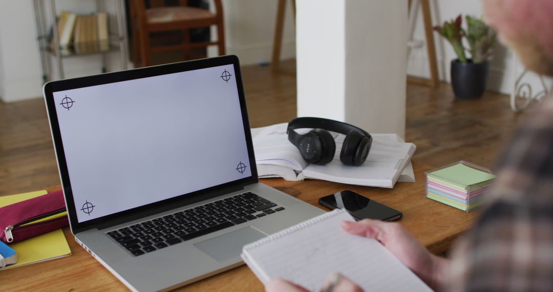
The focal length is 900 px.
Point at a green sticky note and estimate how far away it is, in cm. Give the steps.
Position in the image: (463, 174)
Edge pixels: (428, 173), (494, 176)
Apparent size = sqrt((494 - 428)^2 + (176 - 173)^2) = 66 px
Real size ≈ 11.4 cm
Distance from the camera = focal length * real size / apparent size = 900 * 11.4 / 66 = 155.5 cm
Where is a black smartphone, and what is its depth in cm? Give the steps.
Position in the image: (359, 206)
Edge pixels: (318, 199), (401, 216)
Apparent size = sqrt((401 - 318)^2 + (216 - 199)^2) = 85 px
Real size ≈ 14.2 cm
Distance from the camera = focal length * real size / apparent size = 900 * 14.2 / 85 = 150.4 cm
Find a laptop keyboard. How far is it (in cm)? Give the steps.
Position in the image: (193, 223)
Edge pixels: (117, 242), (282, 207)
Apparent size = sqrt((282 - 117)^2 + (242 - 207)^2) = 169 px
Real size ≈ 27.2 cm
Distance from the camera = focal length * real size / apparent size = 900 * 27.2 / 169 = 144.9 cm
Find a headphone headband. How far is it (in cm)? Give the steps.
Position in the image: (322, 125)
Edge pixels: (288, 123), (370, 134)
Apparent size = sqrt((370 - 288)^2 + (134 - 123)^2) = 83 px
Real size ≈ 16.0 cm
Distance from the camera = focal length * real size / apparent size = 900 * 16.0 / 83 = 173.5 cm
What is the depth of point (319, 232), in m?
1.261
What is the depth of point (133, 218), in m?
1.455
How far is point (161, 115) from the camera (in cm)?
148.8
